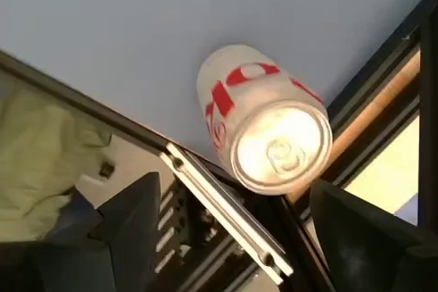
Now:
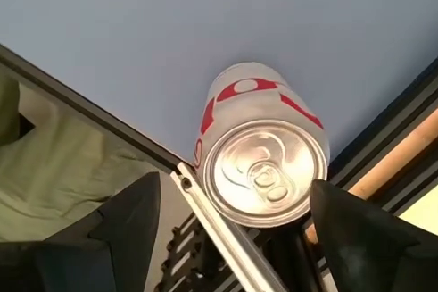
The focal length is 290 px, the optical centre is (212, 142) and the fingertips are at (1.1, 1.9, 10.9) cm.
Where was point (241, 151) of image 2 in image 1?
[261, 130]
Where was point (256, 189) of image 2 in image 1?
[272, 162]
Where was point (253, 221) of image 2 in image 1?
[268, 190]
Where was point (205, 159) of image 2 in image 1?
[232, 140]
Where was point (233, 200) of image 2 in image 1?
[253, 173]
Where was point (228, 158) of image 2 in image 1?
[250, 137]
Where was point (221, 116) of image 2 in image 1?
[242, 101]
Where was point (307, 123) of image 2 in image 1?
[314, 102]
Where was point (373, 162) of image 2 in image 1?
[343, 128]
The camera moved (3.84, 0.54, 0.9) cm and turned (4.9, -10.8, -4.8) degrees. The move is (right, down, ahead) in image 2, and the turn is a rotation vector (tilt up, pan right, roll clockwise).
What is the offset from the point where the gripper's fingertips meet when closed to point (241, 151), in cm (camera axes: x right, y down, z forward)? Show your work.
Match in image 1: (261, 130)
Lens distortion: small
Without the rotation = (261, 130) rotated by (-4.9, 10.8, 4.8) degrees = (320, 162)
Shift in x = 320 - 241 = 79 px
Pixels from centre = 320 - 212 = 108 px
Depth = (focal length · move right - pixels from centre · move ahead) / shift = (290 · 3.84 - 108 · 0.9) / 79 = (1113.6 - 97.2) / 79 = 1016.4 / 79 = 12.9 cm
Right of the camera = (x - centre x) · depth / focal length = (241 - 212) · 12.9 / 290 = 1.3 cm
Down from the camera = (y - centre y) · depth / focal length = (151 - 142) · 12.9 / 290 = 0.4 cm
Offset = (right, down, depth) - fingertips = (1.3, 0.4, 12.9) - (1.1, 1.9, 10.9) = (0.2, -1.5, 2.0) cm
Between the fingers? no
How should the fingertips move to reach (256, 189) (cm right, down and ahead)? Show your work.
Match in image 1: (272, 162)
Lens distortion: small
Without the rotation = (272, 162) rotated by (-4.9, 10.8, 4.8) degrees = (330, 197)
Shift in x = 330 - 256 = 74 px
Pixels from centre = 330 - 212 = 118 px
Depth = (focal length · move right - pixels from centre · move ahead) / shift = (290 · 3.84 - 118 · 0.9) / 74 = (1113.6 - 106.2) / 74 = 1007.4 / 74 = 13.6 cm
Right of the camera = (x - centre x) · depth / focal length = (256 - 212) · 13.6 / 290 = 2.1 cm
Down from the camera = (y - centre y) · depth / focal length = (189 - 142) · 13.6 / 290 = 2.2 cm
Offset = (right, down, depth) - fingertips = (2.1, 2.2, 13.6) - (1.1, 1.9, 10.9) = (1.0, 0.3, 2.7) cm
Between the fingers? no
